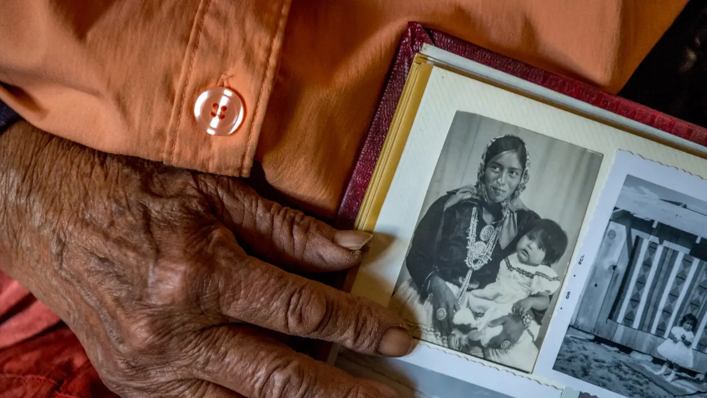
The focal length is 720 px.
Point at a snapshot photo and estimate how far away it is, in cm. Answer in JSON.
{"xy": [494, 240], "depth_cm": 28.4}
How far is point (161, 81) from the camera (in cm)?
25.4
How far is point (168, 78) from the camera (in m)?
0.26
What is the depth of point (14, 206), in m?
0.28
